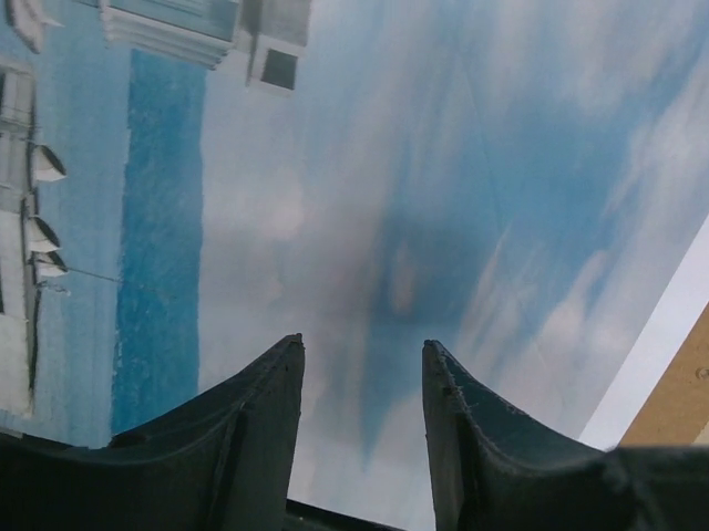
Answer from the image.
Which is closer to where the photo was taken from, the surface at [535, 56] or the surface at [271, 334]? The surface at [535, 56]
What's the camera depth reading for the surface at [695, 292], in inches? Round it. Approximately 6 in
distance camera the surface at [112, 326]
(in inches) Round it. Approximately 7 in
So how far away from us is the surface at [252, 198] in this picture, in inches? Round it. Approximately 6 in
